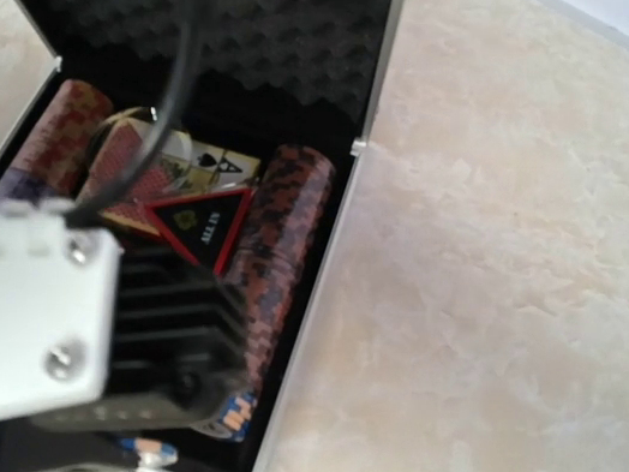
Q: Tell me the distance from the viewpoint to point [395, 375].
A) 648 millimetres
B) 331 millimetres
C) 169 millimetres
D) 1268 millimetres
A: B) 331 millimetres
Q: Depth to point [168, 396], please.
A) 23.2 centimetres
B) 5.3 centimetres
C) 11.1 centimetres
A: C) 11.1 centimetres
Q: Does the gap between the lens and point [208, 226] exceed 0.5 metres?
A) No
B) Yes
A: A) No
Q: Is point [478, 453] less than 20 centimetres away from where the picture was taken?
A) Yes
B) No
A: B) No
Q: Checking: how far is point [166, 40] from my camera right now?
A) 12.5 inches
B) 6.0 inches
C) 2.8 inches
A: A) 12.5 inches
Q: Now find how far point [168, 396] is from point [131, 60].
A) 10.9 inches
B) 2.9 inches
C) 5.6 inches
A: A) 10.9 inches
